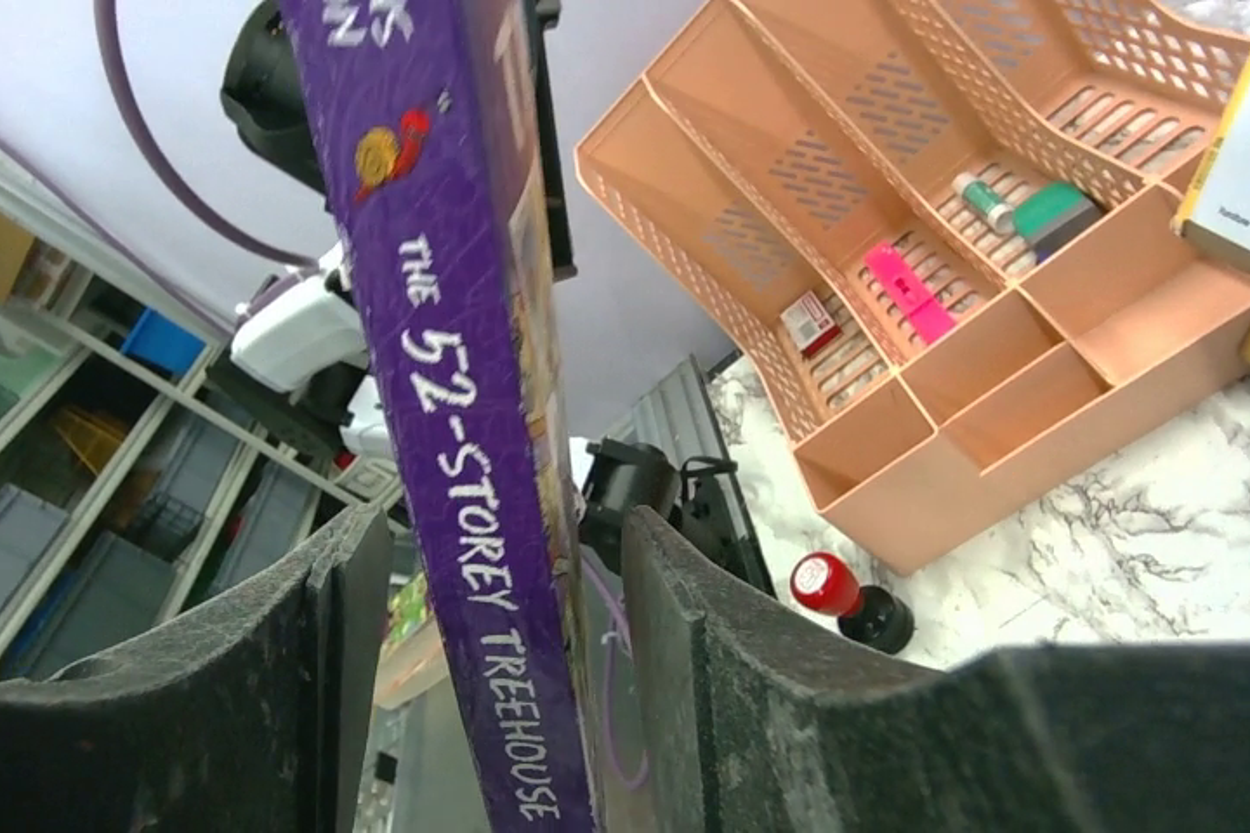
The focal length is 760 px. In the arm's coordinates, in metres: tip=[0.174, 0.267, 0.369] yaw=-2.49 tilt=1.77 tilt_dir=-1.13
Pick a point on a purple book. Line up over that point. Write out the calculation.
Purple book: pixel (415, 65)
Where the gripper would land: below the picture
Offset right in the picture ~ 0.059 m
Offset up in the picture ~ -0.027 m (as if seen from straight overhead; perspective puts the point's pixel above the landing spot)
Picture right, in the arm's axes = (cos(yaw), sin(yaw)) = (cos(-2.49), sin(-2.49)) = (-0.795, -0.606)
Picture up, in the arm's axes = (-sin(yaw), cos(yaw)) = (0.606, -0.795)
Move = offset right * picture right + offset up * picture up = 0.059 * (-0.795, -0.606) + (-0.027) * (0.606, -0.795) = (-0.063, -0.014) m
Goal = tip + move = (0.174, 0.267) + (-0.063, -0.014) = (0.111, 0.253) m
Distance to move = sqrt((-0.063)**2 + (-0.014)**2) = 0.065 m
Already lined up (within 0.02 m)? 0.065 >= 0.02, so no
